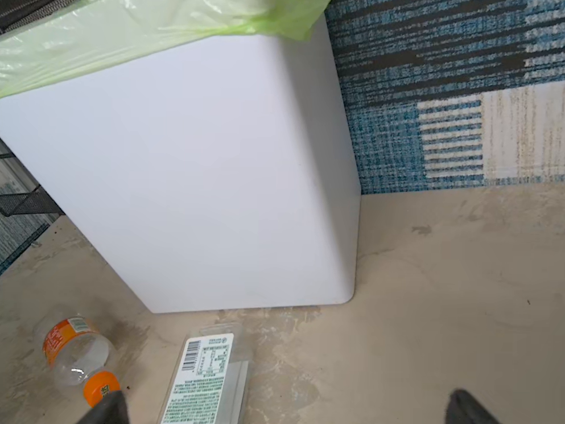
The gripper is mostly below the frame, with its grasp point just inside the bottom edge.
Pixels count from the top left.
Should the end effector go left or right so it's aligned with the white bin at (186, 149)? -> Left
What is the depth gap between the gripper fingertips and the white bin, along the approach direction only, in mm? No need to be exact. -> 231 mm
